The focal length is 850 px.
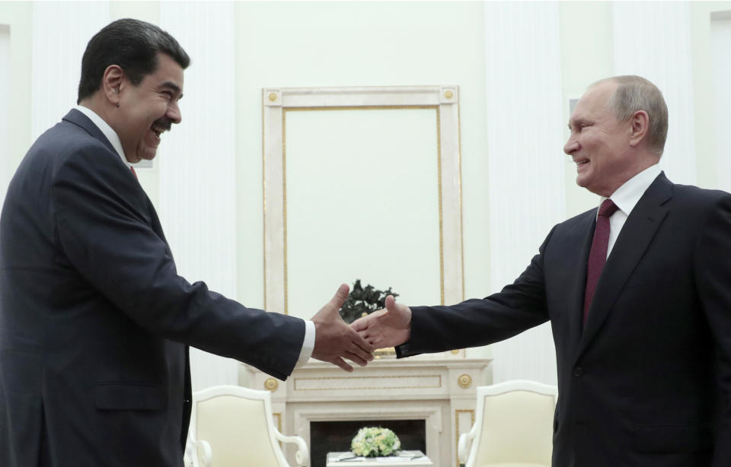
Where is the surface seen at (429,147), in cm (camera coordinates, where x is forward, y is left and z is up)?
(864, -65, 87)

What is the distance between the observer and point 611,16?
871cm

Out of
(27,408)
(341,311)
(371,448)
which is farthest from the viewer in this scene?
(341,311)

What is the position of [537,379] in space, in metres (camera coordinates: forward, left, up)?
(8.27, -1.67, -1.42)

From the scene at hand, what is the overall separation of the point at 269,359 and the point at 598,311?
94 centimetres

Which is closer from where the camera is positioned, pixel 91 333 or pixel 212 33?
pixel 91 333

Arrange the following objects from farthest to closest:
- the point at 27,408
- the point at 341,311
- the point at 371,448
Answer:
the point at 341,311 > the point at 371,448 > the point at 27,408

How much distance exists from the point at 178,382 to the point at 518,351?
633 centimetres

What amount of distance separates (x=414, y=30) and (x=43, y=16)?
148 inches

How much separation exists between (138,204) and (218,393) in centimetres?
504

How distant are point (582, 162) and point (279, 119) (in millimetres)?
6089

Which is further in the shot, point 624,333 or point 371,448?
point 371,448

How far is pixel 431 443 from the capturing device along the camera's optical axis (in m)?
8.13

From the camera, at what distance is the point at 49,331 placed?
212 cm

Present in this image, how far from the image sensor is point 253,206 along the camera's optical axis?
8570mm

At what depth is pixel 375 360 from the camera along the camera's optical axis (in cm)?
808

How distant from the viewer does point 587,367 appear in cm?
241

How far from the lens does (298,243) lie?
853cm

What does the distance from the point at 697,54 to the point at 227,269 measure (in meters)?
5.21

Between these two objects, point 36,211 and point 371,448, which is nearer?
point 36,211

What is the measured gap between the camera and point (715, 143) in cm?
856

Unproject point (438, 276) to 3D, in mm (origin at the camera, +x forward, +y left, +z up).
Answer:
(8500, -726, -429)

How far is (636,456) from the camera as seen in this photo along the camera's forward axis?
7.53 feet
